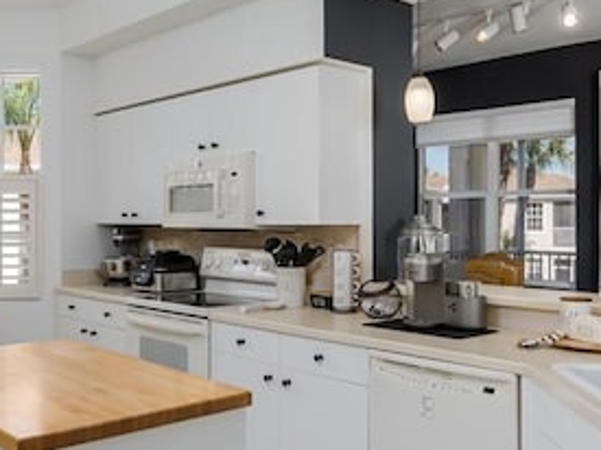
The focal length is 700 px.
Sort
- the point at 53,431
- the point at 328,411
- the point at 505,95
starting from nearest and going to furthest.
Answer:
the point at 53,431 → the point at 328,411 → the point at 505,95

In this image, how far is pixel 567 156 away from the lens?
621 centimetres

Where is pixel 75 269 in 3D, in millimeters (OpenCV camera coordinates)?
(-1648, 327, 5050)

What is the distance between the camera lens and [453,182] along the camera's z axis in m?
7.16

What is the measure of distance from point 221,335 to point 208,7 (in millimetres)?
1837

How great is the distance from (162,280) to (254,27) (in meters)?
1.58

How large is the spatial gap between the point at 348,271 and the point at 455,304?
2.36 feet

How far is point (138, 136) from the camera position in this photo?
473 cm

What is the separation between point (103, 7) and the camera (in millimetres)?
4556

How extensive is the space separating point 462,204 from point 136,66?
3698mm

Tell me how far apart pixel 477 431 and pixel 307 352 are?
87cm

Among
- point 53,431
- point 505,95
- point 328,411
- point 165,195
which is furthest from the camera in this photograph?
point 505,95

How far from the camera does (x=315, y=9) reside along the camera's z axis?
3.52m

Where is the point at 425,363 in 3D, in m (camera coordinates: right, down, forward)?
(0.46, 0.52, 2.65)

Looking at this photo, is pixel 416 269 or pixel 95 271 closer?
pixel 416 269

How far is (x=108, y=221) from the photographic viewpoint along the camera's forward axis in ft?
16.7

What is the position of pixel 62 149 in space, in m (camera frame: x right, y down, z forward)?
(-1.73, -0.55, 5.01)

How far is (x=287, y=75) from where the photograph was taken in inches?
144

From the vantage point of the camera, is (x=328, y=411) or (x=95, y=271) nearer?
(x=328, y=411)

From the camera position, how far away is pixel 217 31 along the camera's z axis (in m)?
4.08

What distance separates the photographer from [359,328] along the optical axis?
3089 mm

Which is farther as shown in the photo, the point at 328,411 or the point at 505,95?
the point at 505,95

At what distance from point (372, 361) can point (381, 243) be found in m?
1.04
